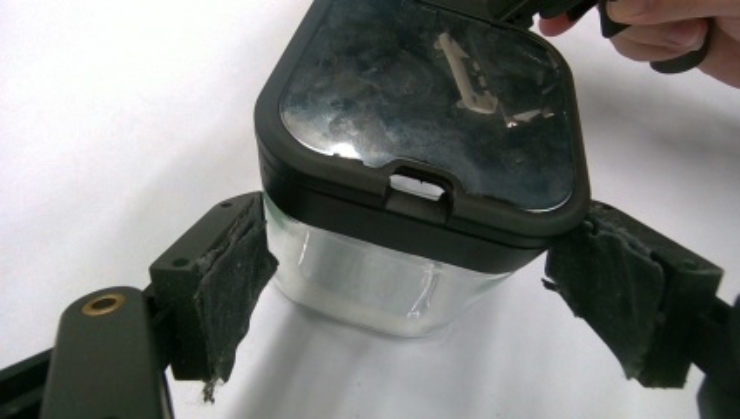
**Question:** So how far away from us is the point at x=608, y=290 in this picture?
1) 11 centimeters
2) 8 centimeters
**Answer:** 2) 8 centimeters

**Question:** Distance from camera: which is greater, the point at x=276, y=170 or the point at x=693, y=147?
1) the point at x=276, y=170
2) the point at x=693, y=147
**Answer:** 2) the point at x=693, y=147

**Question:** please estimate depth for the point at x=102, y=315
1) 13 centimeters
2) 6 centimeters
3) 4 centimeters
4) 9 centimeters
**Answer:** 2) 6 centimeters

